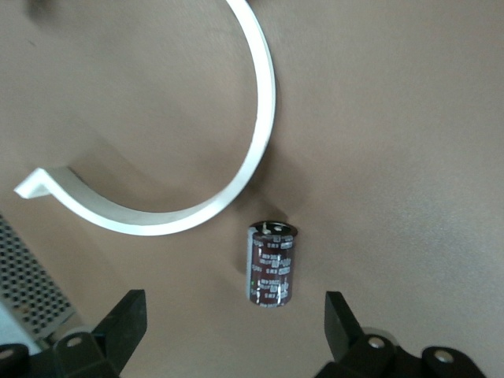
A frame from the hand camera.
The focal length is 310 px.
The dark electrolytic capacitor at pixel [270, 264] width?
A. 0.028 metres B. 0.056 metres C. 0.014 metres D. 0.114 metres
A
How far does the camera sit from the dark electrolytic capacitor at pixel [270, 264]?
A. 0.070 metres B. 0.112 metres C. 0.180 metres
C
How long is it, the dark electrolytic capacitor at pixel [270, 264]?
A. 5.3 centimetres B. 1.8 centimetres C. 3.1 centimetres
A
